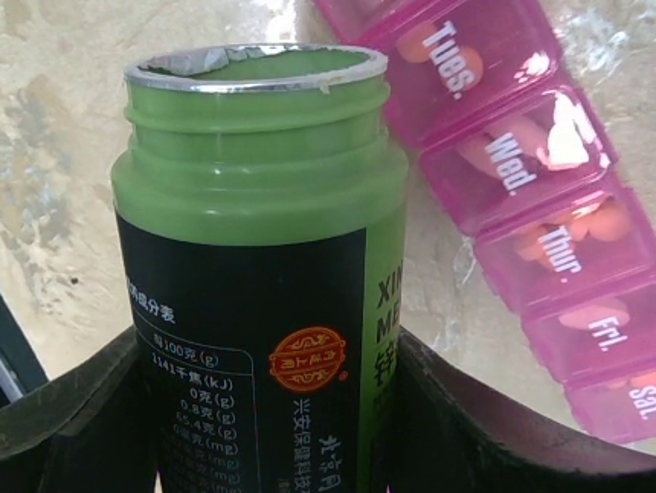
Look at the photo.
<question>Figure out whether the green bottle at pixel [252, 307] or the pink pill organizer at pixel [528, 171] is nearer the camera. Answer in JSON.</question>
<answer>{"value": "green bottle"}</answer>
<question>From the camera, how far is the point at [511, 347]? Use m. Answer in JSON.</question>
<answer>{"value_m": 0.204}</answer>
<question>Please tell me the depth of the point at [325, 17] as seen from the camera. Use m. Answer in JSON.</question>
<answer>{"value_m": 0.155}</answer>
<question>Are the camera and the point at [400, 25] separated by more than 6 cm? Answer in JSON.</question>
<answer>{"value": true}</answer>
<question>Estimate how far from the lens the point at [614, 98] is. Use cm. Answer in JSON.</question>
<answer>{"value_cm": 15.7}</answer>
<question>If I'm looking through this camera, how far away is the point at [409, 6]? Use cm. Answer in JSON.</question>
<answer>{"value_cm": 13.8}</answer>
